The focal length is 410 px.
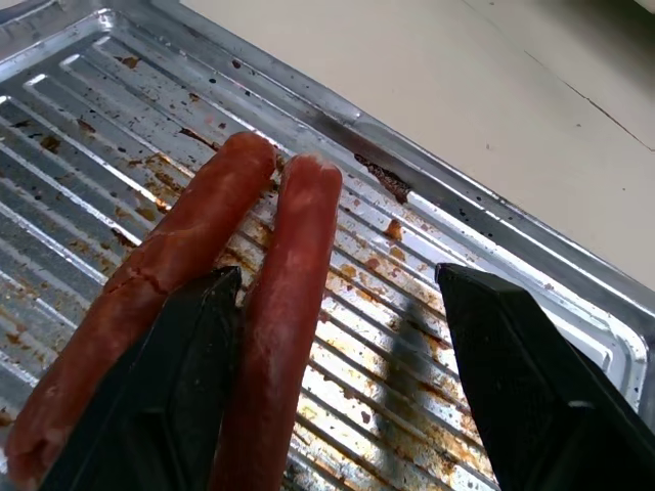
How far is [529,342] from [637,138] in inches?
6.34

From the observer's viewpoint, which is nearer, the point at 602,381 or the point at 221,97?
the point at 602,381

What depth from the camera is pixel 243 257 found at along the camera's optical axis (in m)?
0.11

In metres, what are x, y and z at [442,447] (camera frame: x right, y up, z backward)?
(0.031, -0.051, -0.100)

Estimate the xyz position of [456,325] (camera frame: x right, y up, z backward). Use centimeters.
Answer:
(3.5, -2.0, -10.2)

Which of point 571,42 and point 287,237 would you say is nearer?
point 287,237

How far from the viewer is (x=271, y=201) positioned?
11.9cm

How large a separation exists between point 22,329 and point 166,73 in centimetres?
8.9

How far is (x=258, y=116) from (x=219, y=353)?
0.08 meters

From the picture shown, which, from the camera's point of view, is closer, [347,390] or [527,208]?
[347,390]

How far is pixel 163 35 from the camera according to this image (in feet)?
0.45

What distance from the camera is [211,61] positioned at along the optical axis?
0.14m

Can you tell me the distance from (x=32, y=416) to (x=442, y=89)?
0.17 m

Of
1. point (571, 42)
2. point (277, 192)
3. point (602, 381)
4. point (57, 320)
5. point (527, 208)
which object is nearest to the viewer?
point (602, 381)

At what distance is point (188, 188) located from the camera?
0.11 metres

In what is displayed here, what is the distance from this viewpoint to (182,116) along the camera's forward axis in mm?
127

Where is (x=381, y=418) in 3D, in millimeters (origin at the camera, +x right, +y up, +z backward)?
(16, -43, -100)

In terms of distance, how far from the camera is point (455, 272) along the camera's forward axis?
104 mm

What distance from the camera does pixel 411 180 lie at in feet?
0.43

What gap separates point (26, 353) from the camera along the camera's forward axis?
0.09 metres

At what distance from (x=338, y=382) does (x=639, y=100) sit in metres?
0.19

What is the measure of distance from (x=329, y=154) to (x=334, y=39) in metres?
0.06

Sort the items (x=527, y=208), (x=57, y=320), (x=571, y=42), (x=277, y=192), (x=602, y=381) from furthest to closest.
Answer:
(x=571, y=42) > (x=527, y=208) > (x=277, y=192) > (x=57, y=320) > (x=602, y=381)
